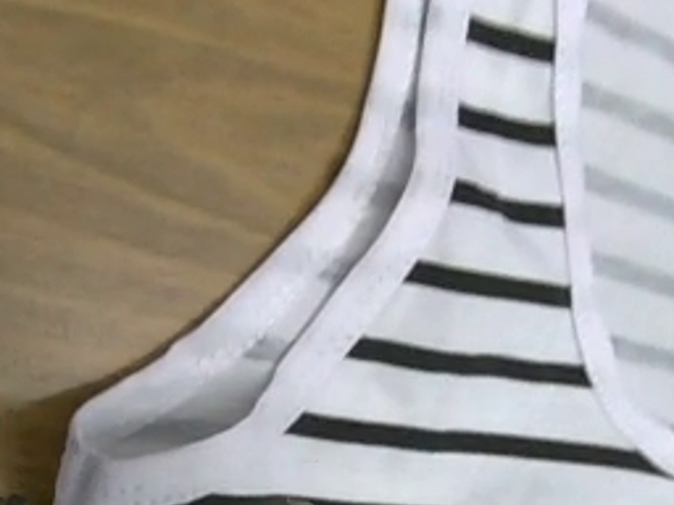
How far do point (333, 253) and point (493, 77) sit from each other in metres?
0.06

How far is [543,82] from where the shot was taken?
24.7cm

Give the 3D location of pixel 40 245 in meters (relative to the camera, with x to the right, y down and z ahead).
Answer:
(-0.052, -0.001, 0.178)

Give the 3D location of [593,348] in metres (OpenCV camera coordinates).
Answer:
(0.062, 0.024, 0.260)

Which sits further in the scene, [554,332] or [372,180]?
[554,332]

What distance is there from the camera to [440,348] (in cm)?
23.0

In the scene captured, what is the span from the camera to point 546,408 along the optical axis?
0.825ft

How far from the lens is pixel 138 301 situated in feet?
0.62

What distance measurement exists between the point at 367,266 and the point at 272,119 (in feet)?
0.12

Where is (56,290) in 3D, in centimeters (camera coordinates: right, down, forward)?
(-5.0, 0.7, 18.0)

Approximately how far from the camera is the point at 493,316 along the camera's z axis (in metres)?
0.24

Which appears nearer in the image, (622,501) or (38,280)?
(38,280)

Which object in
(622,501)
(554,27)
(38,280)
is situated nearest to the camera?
(38,280)

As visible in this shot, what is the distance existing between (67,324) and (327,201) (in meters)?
0.06

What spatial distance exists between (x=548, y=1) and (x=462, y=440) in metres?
0.10

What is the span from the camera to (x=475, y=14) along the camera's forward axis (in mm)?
233

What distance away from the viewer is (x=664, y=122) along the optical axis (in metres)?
0.27

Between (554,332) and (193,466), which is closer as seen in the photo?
(193,466)

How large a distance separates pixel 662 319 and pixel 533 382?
0.05 m

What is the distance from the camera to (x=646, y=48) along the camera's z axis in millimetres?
267

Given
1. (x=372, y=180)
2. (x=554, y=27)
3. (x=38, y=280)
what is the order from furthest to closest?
(x=554, y=27), (x=372, y=180), (x=38, y=280)

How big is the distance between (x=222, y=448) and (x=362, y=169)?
0.208 feet

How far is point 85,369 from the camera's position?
0.601ft
